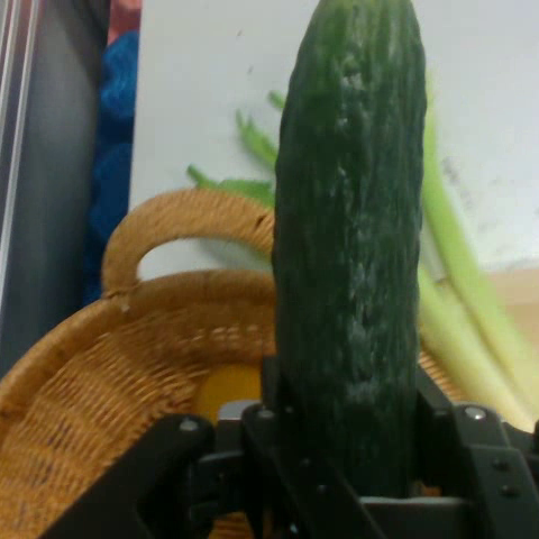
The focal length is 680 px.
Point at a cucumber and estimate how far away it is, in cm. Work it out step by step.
Pixel: (349, 225)
Opposite edges: (274, 244), (419, 248)
Span in the image = sqrt((419 - 274)**2 + (248 - 244)**2) = 145 px
Real span ~ 2.9 cm
Depth = focal length * real span / span in the image = 680 * 2.9 / 145 = 13.6 cm
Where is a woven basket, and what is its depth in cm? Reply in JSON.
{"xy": [57, 428], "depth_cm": 37.5}
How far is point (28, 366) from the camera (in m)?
0.347
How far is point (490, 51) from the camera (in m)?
0.466
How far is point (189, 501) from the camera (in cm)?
12.8
